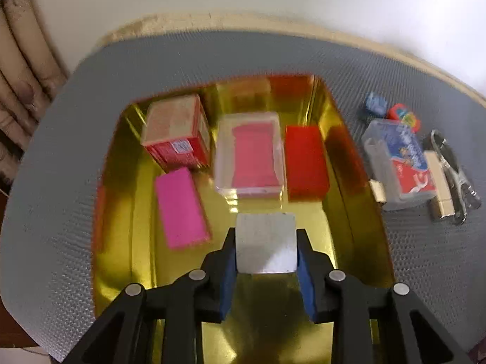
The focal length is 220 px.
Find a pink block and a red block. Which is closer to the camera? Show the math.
Pink block: at (181, 208), depth ~ 15.0 cm
Red block: at (305, 162), depth ~ 17.4 cm
Depths: 15.0 < 17.4
Closer to the camera: pink block
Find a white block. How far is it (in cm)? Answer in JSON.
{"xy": [265, 243], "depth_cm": 10.8}
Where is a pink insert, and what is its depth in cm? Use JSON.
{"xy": [251, 155], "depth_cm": 17.6}
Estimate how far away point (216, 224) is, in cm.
16.6
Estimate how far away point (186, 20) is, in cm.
32.8
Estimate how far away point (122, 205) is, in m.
0.14
